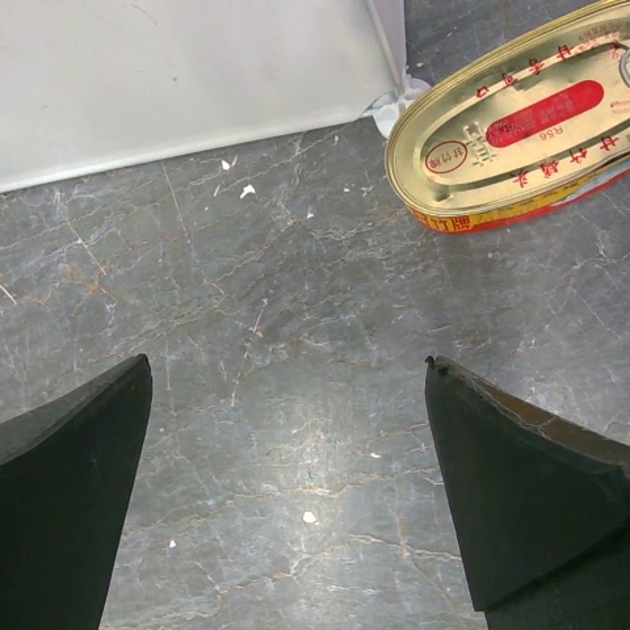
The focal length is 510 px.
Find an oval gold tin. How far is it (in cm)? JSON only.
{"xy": [536, 125], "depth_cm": 23.1}
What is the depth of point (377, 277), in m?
0.29
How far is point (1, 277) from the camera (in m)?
0.40
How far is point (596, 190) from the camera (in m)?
0.25
